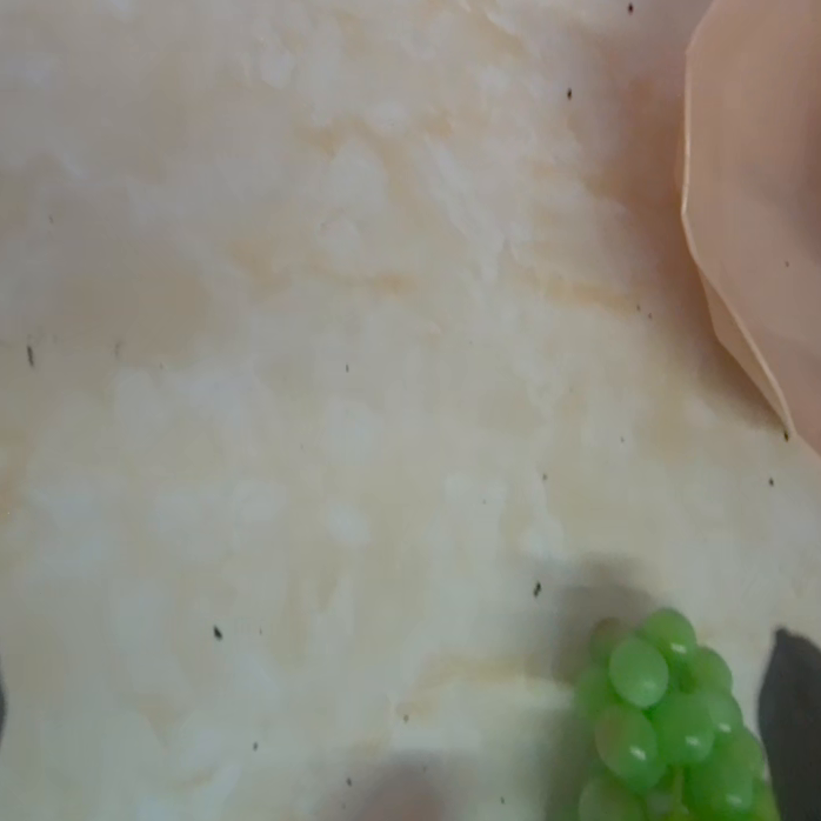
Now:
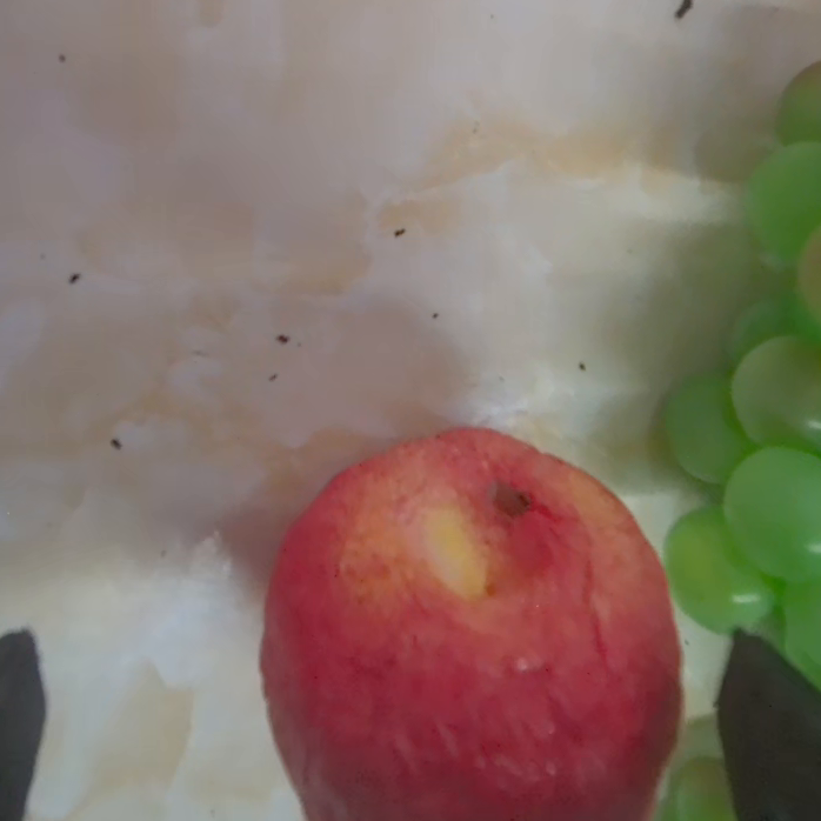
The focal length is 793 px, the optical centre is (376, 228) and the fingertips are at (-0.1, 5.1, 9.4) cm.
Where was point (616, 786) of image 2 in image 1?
out of view
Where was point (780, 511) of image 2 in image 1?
out of view
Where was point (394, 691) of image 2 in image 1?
out of view
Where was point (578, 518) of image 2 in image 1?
out of view
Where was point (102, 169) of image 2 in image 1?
[272, 688]
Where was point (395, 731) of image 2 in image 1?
out of view
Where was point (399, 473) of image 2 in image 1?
out of view
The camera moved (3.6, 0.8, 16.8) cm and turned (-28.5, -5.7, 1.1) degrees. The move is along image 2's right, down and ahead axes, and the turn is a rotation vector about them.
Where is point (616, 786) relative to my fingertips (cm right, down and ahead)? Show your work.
Match in image 1: out of view, so can't triangulate
Depth ≈ 9.3 cm
Right of the camera ≈ 2.8 cm
Down from the camera ≈ 6.1 cm
Offset = (right, down, depth) − fingertips = (2.8, 6.1, 9.3) − (-0.1, 5.1, 9.4) = (2.9, 1.0, -0.1) cm
Between the fingers? maybe
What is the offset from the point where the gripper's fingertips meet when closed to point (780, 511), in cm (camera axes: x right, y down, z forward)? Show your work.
Match in image 1: out of view, so can't triangulate
Depth ≈ 11.6 cm
Right of the camera ≈ 5.9 cm
Down from the camera ≈ 3.9 cm
Offset = (right, down, depth) − fingertips = (5.9, 3.9, 11.6) − (-0.1, 5.1, 9.4) = (6.0, -1.2, 2.2) cm
Between the fingers? no
